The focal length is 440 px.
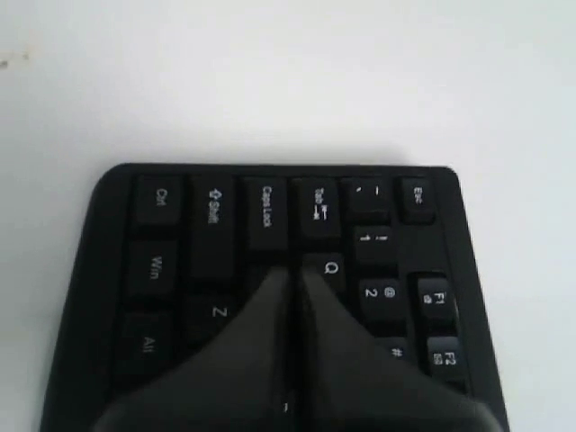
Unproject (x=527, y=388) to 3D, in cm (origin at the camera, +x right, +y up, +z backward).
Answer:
(8.8, -7.0, -16.4)

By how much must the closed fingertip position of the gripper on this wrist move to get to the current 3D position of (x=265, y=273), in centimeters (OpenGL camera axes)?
(-0.9, 0.8, -3.0)

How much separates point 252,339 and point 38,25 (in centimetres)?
18.8

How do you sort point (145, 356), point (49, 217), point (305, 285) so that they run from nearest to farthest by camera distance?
point (305, 285)
point (145, 356)
point (49, 217)

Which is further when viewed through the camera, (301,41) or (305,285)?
(301,41)

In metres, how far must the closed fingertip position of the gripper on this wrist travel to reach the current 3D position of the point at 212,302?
0.036

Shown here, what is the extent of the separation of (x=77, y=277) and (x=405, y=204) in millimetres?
117

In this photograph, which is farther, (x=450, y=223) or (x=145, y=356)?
(x=450, y=223)

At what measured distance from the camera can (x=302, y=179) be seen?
0.166 meters

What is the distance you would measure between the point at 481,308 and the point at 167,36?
17.3 cm

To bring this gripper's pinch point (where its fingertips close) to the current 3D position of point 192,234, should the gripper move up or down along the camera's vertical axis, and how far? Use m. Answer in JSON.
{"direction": "up", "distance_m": 0.021}

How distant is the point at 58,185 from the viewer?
17.2cm

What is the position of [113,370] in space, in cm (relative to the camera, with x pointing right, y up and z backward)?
(-5.3, -5.3, -13.7)

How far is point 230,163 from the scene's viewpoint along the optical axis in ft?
0.605

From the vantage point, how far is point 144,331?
140 mm

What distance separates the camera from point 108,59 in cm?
19.6

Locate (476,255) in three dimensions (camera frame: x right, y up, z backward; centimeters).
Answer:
(7.7, -2.4, -18.2)

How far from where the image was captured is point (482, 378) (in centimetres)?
14.6

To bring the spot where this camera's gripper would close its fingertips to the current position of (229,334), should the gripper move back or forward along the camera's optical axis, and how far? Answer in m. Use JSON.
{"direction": "back", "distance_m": 0.040}

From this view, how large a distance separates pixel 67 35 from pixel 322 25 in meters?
0.117

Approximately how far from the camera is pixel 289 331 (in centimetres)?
9.9

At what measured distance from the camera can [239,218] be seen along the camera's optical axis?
15.8 cm

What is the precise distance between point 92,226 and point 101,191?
0.013 meters

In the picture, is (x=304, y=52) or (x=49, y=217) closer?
(x=49, y=217)

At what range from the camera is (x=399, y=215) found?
0.166 meters

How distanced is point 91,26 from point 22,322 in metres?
0.129

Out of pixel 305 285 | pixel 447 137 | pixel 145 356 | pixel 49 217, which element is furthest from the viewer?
pixel 447 137
